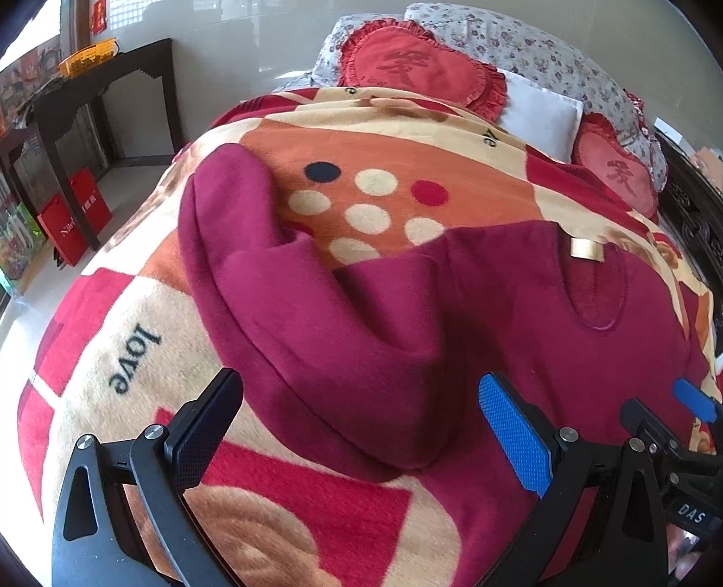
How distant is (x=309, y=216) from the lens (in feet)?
0.797

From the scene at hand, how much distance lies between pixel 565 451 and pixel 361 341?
0.097 m

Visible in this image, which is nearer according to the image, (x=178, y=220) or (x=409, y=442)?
(x=409, y=442)

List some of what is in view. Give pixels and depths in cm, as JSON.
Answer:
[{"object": "patterned fleece blanket", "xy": [133, 345], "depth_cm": 15.4}, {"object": "maroon fleece sweater", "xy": [527, 318], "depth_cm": 21.1}]

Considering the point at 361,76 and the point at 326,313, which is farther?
the point at 361,76

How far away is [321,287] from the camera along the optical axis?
148 mm

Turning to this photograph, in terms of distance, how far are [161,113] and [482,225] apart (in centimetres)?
179.8

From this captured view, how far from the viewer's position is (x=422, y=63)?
524mm

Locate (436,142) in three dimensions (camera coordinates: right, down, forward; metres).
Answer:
(0.087, -0.175, 0.292)

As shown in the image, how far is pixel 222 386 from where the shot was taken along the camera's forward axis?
9.1cm

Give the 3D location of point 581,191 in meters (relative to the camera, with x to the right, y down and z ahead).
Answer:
(0.323, -0.151, 0.307)

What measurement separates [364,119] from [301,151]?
10.1cm

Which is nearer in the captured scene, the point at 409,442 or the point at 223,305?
the point at 409,442

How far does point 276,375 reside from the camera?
13.0cm

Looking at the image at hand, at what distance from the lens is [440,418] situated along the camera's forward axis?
0.141 meters

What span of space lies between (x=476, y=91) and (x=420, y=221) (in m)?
0.549

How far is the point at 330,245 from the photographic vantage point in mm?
231

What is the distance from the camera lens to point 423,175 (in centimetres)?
26.0
